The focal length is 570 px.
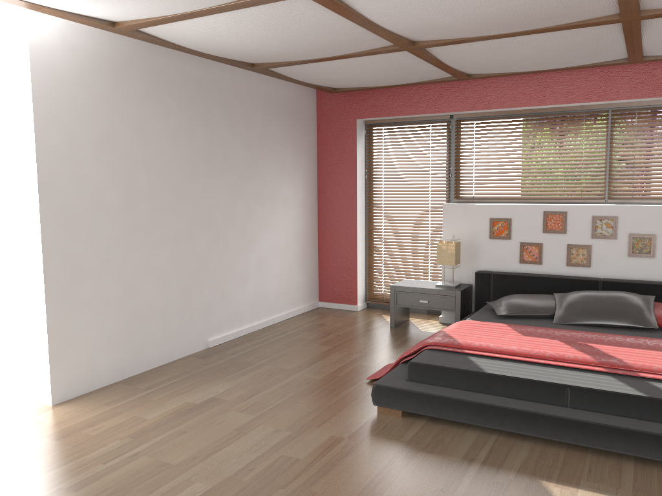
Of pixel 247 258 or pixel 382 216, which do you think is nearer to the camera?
pixel 247 258

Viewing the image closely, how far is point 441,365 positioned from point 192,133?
8.97 feet

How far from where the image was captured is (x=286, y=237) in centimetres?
597

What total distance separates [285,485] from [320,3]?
8.06ft

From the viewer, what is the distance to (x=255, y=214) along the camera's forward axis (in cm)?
549

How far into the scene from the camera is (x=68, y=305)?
375cm

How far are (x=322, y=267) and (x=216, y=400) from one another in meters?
2.99

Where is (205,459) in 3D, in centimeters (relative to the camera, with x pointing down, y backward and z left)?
(109, -294, 64)

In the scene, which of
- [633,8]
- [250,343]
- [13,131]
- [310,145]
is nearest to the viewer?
[633,8]

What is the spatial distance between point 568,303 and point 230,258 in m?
2.88

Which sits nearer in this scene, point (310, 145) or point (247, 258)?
point (247, 258)

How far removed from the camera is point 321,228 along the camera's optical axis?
6511 millimetres

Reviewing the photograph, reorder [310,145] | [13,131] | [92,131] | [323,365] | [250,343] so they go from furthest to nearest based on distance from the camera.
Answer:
1. [310,145]
2. [250,343]
3. [323,365]
4. [92,131]
5. [13,131]

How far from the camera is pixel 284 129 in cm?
585

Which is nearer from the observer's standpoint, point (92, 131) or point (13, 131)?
point (13, 131)

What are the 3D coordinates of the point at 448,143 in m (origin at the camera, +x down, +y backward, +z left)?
(-1.07, -5.87, -1.20)

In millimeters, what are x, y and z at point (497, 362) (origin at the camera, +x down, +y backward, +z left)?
(699, -3492, -1014)

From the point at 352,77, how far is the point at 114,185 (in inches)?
86.4

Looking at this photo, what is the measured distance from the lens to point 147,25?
345 centimetres

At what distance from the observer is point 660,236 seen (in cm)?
481

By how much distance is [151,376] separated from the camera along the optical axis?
4.23 metres

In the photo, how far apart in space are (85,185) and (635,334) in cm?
397

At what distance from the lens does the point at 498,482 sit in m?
2.68
